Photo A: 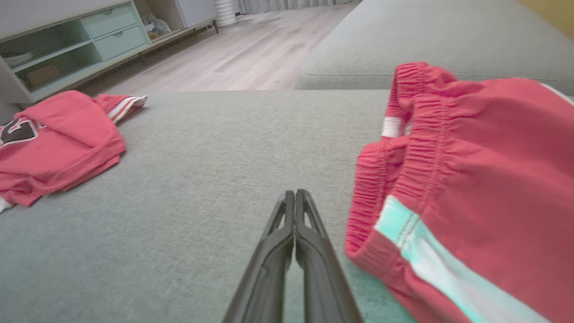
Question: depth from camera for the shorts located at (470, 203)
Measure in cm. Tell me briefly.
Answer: It's roughly 10.9 cm from the lens.

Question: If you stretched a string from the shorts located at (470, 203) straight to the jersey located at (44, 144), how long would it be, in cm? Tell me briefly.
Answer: I'd say 41.2 cm.

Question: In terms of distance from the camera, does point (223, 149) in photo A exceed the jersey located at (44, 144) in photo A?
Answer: no

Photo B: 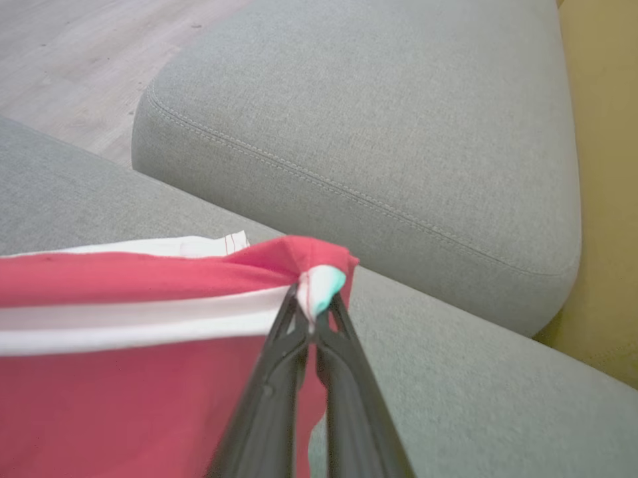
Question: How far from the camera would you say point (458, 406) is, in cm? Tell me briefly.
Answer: Depth: 20.7 cm.

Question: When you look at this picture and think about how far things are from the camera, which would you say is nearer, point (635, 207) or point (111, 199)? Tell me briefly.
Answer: Should be point (111, 199).

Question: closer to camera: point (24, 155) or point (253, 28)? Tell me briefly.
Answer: That would be point (24, 155).

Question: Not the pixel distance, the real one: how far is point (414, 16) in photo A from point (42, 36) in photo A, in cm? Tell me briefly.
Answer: Roughly 221.4 cm in a straight line.

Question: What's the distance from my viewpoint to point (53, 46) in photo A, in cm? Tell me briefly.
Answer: Close to 166.4 cm.

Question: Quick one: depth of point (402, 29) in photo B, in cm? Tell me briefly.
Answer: Its depth is about 55.9 cm.

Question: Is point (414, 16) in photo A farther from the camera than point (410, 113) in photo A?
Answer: yes

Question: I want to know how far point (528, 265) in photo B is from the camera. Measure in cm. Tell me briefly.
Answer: Around 35.4 cm.

